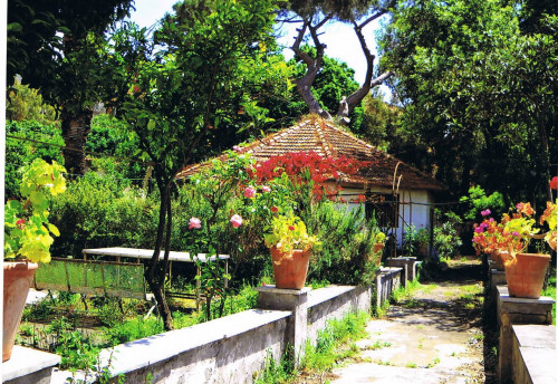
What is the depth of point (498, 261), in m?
9.71
